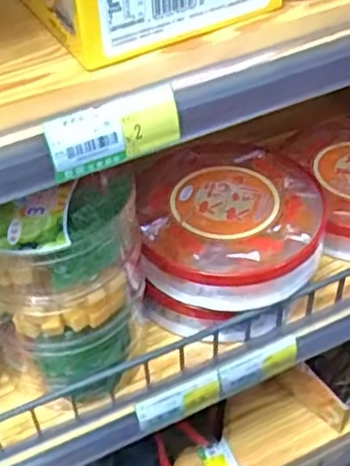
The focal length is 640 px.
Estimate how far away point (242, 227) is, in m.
0.585
